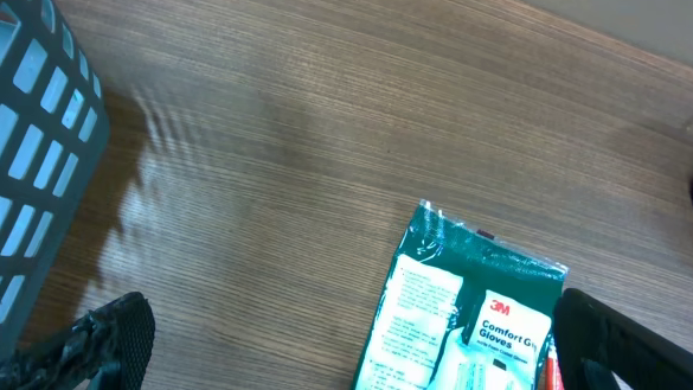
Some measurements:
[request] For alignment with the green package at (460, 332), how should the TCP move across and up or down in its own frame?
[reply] Right 7.8cm, down 15.4cm
